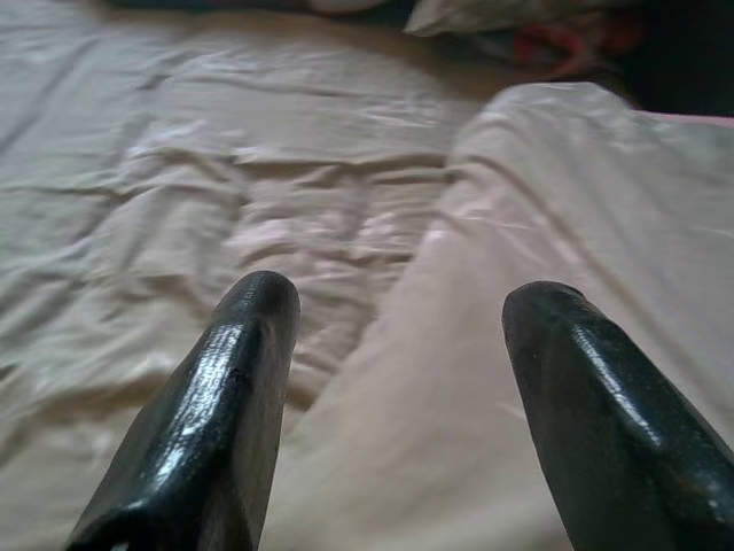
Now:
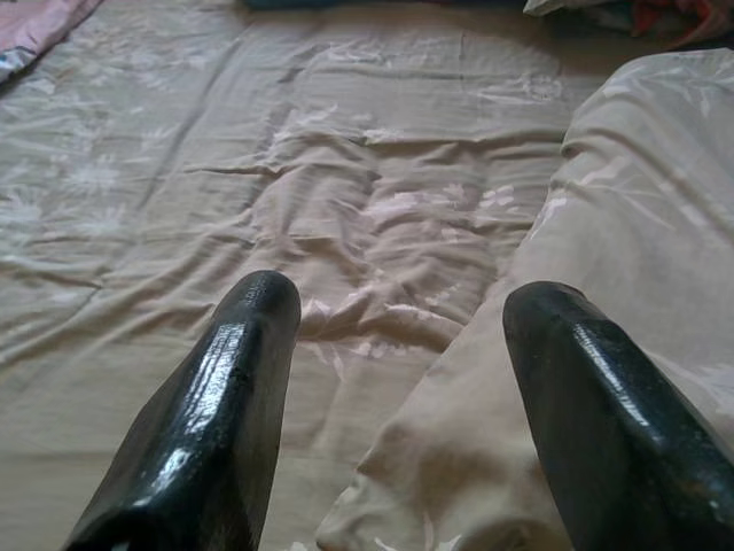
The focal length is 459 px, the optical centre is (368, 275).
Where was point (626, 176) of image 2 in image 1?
[502, 207]
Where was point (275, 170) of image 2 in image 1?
[123, 192]
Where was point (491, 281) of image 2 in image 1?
[368, 321]
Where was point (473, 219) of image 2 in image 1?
[350, 250]
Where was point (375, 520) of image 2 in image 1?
out of view
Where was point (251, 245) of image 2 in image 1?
[82, 284]
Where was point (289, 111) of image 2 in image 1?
[147, 123]
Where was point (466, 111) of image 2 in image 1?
[348, 131]
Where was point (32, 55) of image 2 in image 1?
out of view
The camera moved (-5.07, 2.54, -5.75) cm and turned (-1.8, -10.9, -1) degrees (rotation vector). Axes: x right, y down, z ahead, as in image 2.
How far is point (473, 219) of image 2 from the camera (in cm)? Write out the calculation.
Match in image 1: (350, 250)
Lens distortion: small
Corrected for the turn = (350, 250) rotated by (1.8, 10.9, 1) degrees = (438, 236)
Parallax in x = 438 - 473 = -35 px
Pixels from centre = 438 - 368 = 70 px
Depth = (focal length · move right - pixels from centre · move ahead) / parallax = (459 · (-5.07) - 70 · (-5.75)) / (-35) = (-2327.13 - (-402.5)) / (-35) = -1924.63 / (-35) = 55.0 cm
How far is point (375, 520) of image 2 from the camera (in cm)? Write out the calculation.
Match in image 1: out of view, so can't triangulate
Depth by eye ≈ 34.0 cm
